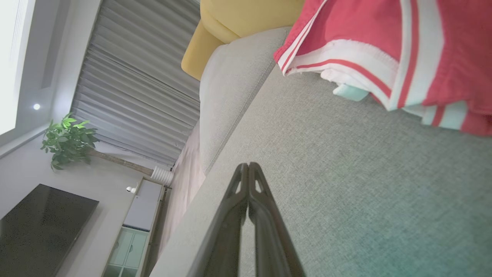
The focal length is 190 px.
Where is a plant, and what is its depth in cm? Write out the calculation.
Position in the image: (67, 140)
Opposite edges: (58, 169), (77, 122)
Size in the image = sqrt((77 - 58)**2 + (169 - 122)**2) = 51 px
Actual size ~ 73.7 cm
Distance = focal length * actual size / size in the image = 190 * 73.7 / 51 = 274.6 cm
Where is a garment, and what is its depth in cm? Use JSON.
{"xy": [369, 30], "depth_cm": 11.9}
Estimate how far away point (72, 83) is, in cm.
300.7
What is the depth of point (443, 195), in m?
0.094
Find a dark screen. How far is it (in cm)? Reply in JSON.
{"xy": [38, 226], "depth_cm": 187.3}
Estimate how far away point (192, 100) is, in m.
3.526
